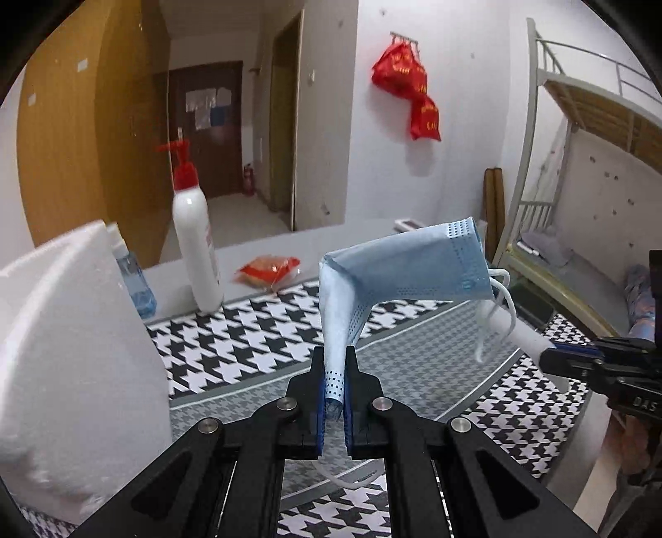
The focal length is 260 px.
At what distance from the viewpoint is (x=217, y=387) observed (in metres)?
0.21

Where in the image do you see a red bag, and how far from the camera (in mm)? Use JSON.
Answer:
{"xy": [409, 95], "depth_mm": 1022}

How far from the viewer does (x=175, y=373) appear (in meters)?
0.21

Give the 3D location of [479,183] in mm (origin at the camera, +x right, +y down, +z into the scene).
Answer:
(1236, -881, 1755)

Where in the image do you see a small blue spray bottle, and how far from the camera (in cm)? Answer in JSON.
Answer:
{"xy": [132, 277], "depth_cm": 24.1}

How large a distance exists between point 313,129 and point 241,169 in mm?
2254

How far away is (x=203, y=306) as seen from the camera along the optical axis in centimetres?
27.6

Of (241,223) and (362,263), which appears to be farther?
(241,223)

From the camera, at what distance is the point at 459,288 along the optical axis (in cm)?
10.9

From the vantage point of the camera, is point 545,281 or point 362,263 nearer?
point 362,263

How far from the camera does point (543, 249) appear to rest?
1100mm

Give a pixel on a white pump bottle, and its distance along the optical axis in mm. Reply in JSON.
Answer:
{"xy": [194, 244], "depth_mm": 233}

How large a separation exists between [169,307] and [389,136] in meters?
1.36

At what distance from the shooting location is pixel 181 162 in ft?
0.67

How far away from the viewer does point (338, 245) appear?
0.44 m

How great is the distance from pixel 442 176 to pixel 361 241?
1458 mm

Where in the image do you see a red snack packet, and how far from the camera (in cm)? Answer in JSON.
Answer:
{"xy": [267, 267], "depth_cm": 33.0}

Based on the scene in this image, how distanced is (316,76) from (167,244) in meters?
1.95

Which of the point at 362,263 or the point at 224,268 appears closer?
the point at 362,263

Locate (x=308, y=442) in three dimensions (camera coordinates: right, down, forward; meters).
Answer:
(-0.008, 0.047, 0.068)

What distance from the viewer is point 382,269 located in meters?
0.12
